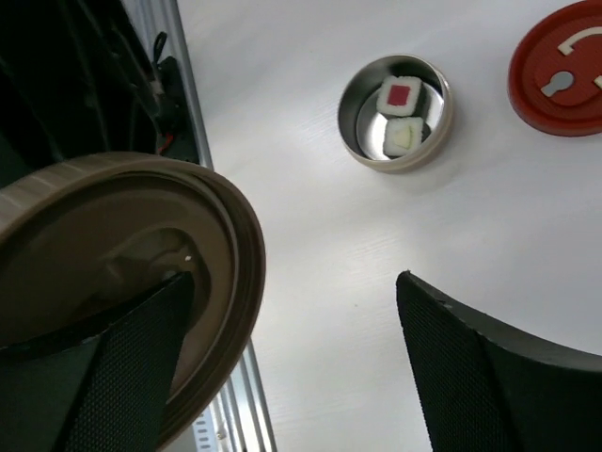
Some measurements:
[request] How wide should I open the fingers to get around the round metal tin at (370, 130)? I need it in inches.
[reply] 4.6 in
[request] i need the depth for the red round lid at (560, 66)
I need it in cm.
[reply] 32.5 cm
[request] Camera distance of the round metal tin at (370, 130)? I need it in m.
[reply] 0.423 m
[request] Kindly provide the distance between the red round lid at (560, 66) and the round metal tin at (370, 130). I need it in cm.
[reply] 18.3 cm
